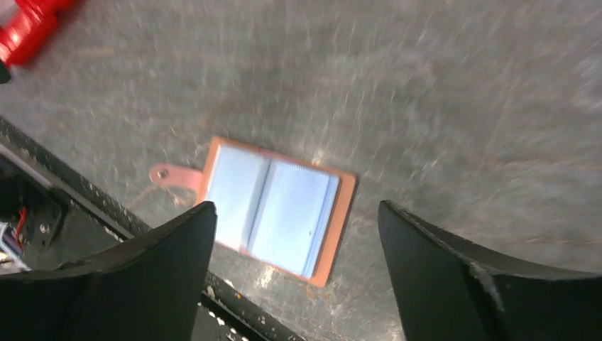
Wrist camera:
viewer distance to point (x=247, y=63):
32.3 cm.
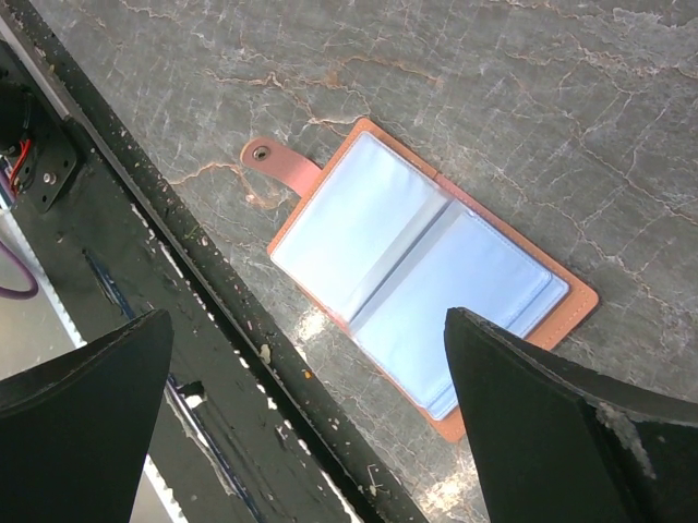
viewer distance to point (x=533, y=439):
9.4 cm.
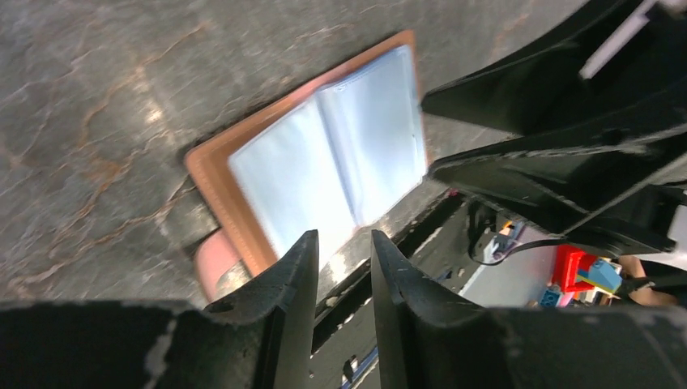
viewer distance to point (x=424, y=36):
23.8 cm.
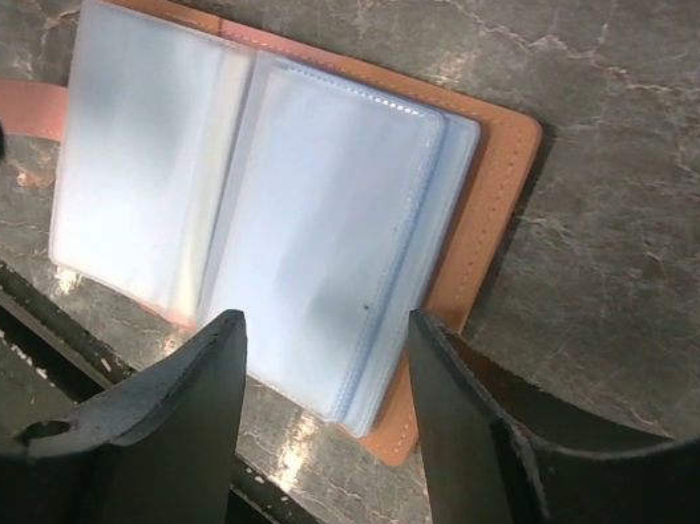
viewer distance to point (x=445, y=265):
15.0 cm.
